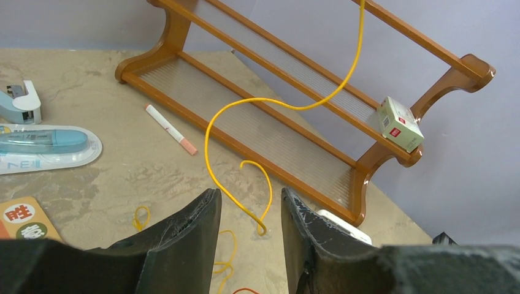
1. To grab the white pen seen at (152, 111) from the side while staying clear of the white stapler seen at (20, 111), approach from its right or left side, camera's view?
right
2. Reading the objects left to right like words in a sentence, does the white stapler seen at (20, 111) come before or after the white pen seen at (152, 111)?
before
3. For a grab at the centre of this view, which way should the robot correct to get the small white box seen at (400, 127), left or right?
right
